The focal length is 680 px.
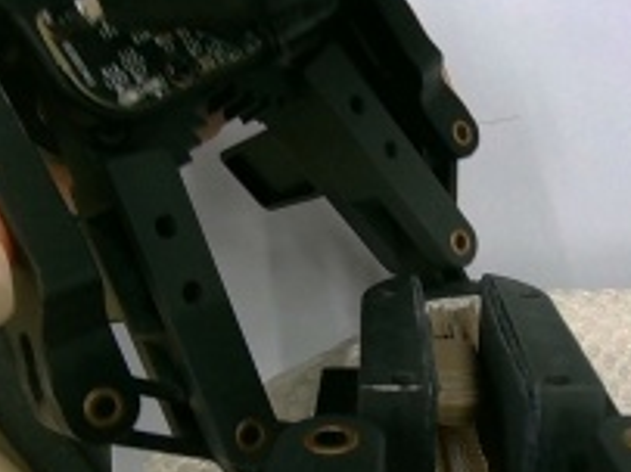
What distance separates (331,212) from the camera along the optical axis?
19.1 centimetres

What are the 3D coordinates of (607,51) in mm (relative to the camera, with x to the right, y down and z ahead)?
(87, -55, 196)

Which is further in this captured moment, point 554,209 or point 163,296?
point 554,209

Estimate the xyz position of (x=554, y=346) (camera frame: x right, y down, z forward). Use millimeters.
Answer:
(29, 13, 77)

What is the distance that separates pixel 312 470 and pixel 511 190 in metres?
0.138

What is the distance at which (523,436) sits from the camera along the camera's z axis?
0.070m

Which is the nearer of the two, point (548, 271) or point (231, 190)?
point (548, 271)

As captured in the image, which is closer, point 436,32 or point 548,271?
point 548,271

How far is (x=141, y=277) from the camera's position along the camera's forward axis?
4.38 inches

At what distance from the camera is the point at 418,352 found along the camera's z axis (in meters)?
0.079

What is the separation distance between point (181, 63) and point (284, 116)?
33mm

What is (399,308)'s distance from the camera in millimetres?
91

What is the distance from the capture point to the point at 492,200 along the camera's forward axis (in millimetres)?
184

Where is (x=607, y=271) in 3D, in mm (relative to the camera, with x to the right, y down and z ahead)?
(77, 9, 171)

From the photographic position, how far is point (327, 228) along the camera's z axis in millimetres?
189

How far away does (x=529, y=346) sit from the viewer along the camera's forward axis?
3.05 inches

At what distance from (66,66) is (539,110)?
13.5cm

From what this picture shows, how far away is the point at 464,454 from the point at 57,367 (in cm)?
6.1

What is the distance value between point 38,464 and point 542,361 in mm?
226

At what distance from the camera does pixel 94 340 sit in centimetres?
10.6

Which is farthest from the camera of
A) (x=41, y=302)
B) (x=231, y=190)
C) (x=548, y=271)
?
(x=231, y=190)

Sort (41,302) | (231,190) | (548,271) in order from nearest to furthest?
(41,302), (548,271), (231,190)

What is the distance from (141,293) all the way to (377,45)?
7.4 cm
